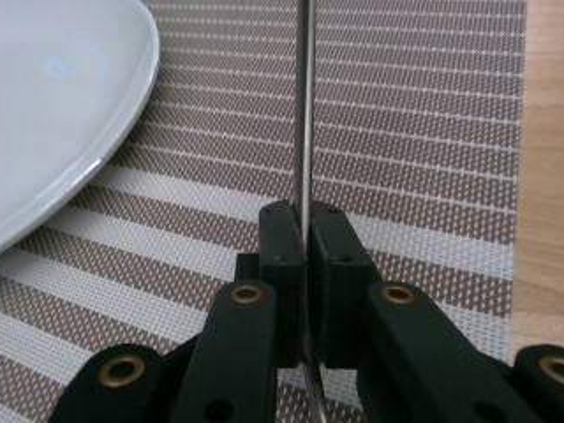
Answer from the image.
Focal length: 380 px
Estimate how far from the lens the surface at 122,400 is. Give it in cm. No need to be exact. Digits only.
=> 5
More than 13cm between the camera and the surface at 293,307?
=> no
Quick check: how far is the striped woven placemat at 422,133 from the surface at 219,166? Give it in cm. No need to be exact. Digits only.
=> 8
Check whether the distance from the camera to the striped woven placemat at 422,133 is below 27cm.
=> yes
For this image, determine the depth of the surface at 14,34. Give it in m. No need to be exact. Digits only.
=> 0.22
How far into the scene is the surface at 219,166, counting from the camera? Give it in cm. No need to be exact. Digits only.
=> 15
